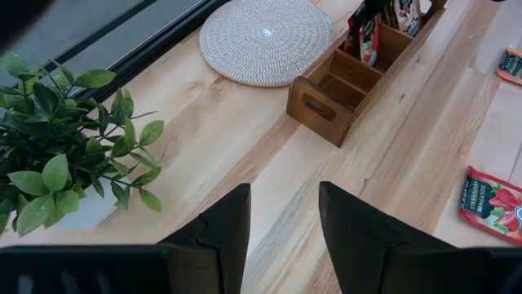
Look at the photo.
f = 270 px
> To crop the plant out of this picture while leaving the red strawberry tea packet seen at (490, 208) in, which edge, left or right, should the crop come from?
Left.
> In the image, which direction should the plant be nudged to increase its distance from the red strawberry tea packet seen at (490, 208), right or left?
Left.
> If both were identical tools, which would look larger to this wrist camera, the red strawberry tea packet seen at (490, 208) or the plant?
The plant.
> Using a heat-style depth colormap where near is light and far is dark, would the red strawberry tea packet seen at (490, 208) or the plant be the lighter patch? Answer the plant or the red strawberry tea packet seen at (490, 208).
The plant.
